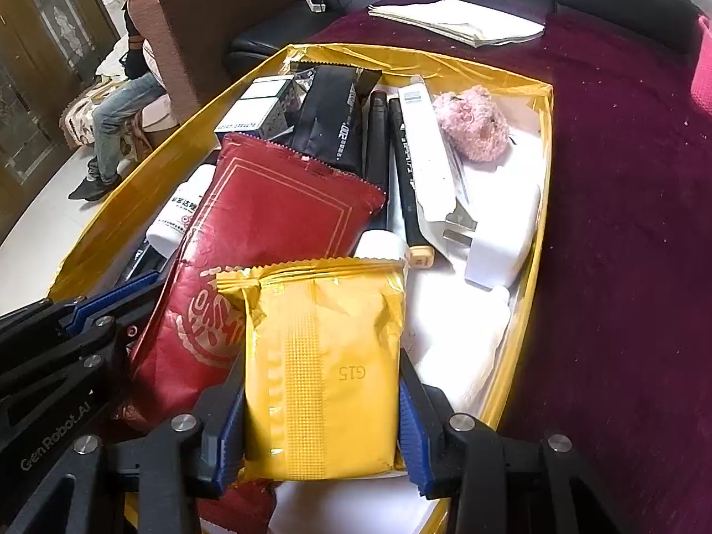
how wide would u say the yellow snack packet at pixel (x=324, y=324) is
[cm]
approx. 4.6 cm
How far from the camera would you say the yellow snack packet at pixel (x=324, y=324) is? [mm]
approx. 104 mm
